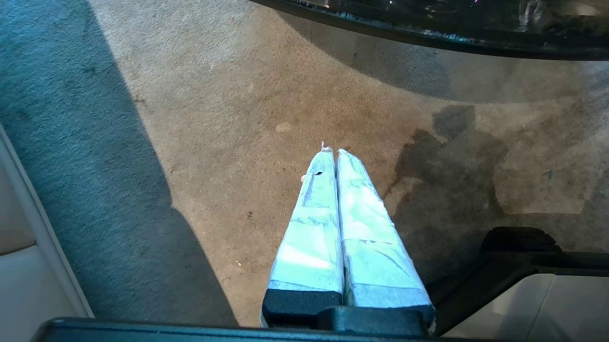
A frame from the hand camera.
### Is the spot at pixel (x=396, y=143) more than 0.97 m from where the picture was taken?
no

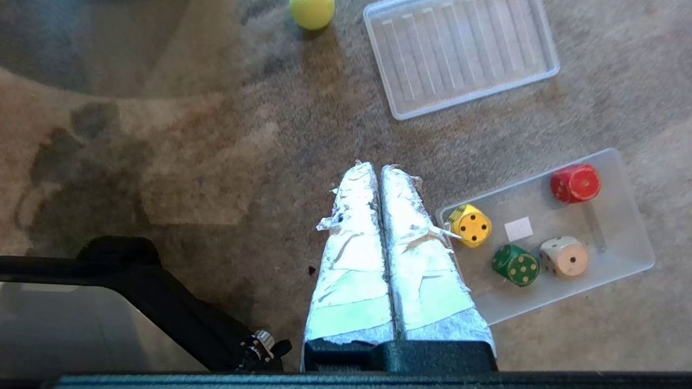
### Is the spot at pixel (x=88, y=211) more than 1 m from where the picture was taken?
no

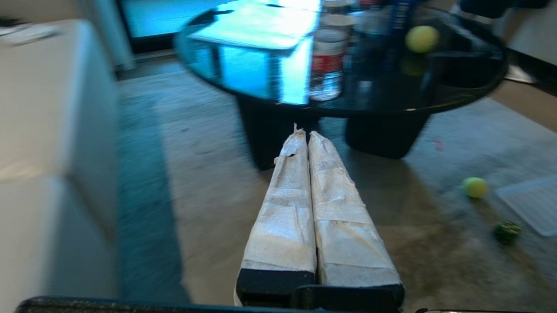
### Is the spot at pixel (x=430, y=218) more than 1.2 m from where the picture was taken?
no

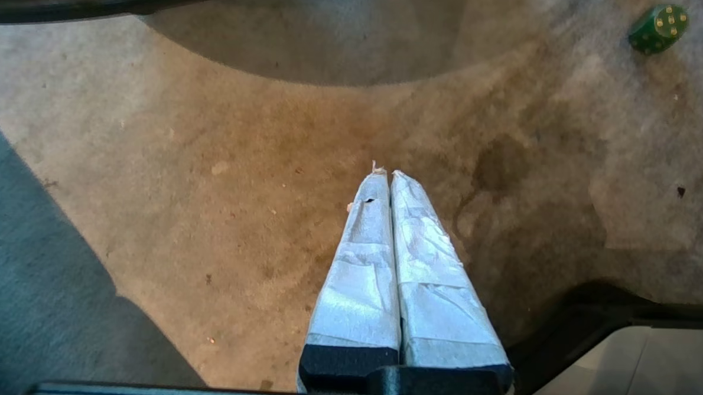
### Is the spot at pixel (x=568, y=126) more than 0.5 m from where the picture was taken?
yes

